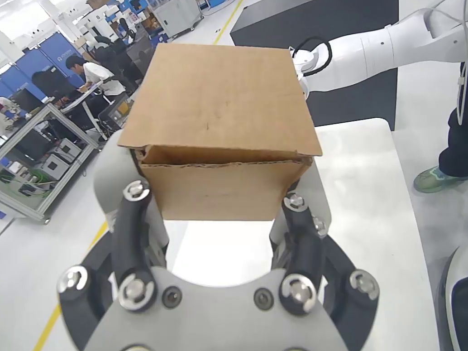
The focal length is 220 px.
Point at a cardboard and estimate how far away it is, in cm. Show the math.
Location: (219, 126)
Edge pixels: (123, 129), (316, 137)
Size in pixels = √((316 − 123)² + (137 − 129)²) = 193 px
Actual size ≈ 8.4 cm
Distance from the camera = focal length × actual size ÷ size in pixels = 220 × 8.4 ÷ 193 = 9.6 cm
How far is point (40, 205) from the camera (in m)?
2.52
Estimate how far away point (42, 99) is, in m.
3.06
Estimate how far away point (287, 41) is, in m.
1.07
